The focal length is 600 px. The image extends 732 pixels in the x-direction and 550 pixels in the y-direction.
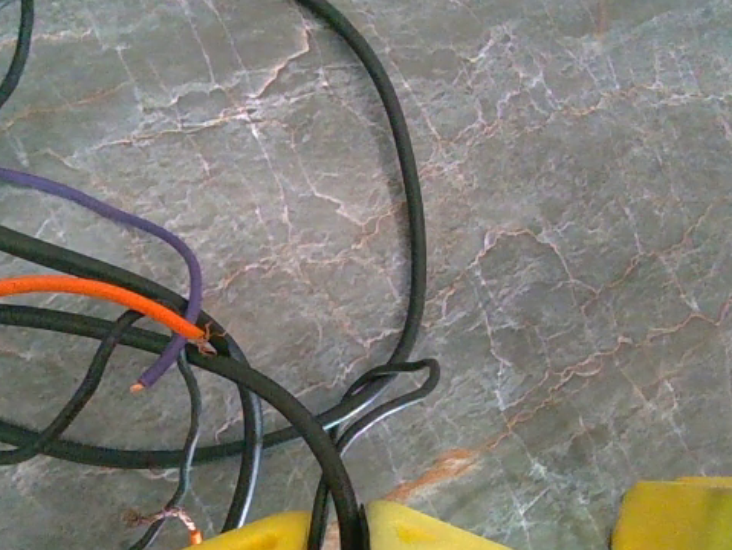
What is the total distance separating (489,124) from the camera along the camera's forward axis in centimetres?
14.1

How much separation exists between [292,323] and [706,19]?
14.2 centimetres

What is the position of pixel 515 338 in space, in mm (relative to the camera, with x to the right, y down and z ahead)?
(34, 15, 138)

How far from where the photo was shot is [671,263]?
15.8 centimetres

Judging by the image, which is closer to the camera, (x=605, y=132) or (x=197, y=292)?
(x=197, y=292)

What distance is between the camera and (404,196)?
0.131 metres

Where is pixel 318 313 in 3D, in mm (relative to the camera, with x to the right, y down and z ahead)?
(-10, 8, 121)

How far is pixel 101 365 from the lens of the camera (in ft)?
0.335

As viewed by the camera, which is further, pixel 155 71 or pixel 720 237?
pixel 720 237

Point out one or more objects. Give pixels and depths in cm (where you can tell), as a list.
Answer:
- grey marbled worktop (613, 174): 15.3 cm
- cables (407, 174)

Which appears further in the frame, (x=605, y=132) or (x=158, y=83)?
(x=605, y=132)

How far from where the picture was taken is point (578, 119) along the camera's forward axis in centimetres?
15.1

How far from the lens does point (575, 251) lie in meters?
0.147

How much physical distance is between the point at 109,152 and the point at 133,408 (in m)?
0.047

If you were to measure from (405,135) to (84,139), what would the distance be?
0.064 metres

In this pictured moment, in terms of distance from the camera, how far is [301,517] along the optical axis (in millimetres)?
84

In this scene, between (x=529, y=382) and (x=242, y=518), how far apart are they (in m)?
0.071

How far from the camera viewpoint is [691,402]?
15.7cm
